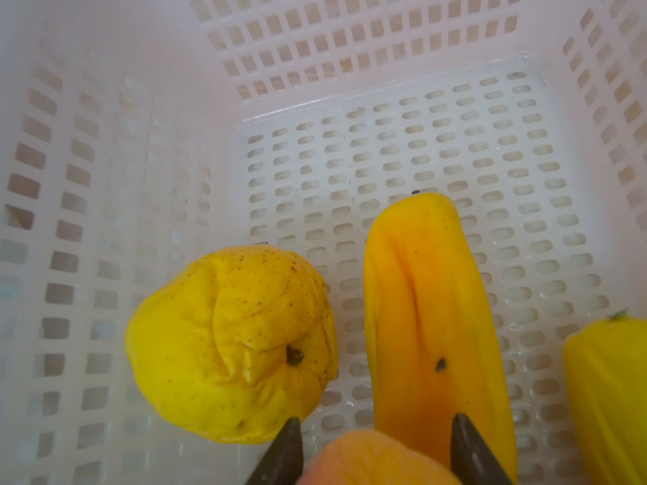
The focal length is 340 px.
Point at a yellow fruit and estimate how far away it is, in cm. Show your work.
Pixel: (230, 338)
Edge pixels: (182, 272), (295, 416)
Size in pixels = √((295 − 182)² + (416 − 272)²) = 183 px
Physical size ≈ 6.0 cm
Depth = focal length × physical size ÷ size in pixels = 340 × 6.0 ÷ 183 = 11.1 cm
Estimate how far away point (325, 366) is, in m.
0.125
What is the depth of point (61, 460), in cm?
10.0
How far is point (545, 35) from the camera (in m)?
0.186
